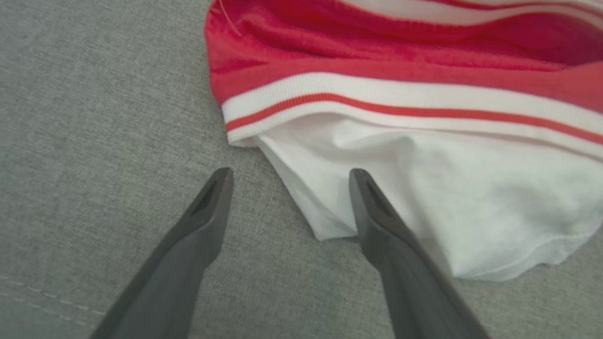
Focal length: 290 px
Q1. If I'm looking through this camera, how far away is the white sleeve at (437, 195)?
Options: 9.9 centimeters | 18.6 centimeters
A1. 9.9 centimeters

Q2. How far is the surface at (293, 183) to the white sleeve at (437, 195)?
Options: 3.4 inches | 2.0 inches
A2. 2.0 inches

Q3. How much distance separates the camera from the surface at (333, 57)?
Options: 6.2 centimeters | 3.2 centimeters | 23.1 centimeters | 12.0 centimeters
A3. 12.0 centimeters

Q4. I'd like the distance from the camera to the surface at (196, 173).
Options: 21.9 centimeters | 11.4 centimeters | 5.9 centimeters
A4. 11.4 centimeters

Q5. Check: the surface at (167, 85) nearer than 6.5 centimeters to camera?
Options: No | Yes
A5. No

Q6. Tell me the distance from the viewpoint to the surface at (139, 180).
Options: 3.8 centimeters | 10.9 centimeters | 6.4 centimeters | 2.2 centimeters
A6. 10.9 centimeters

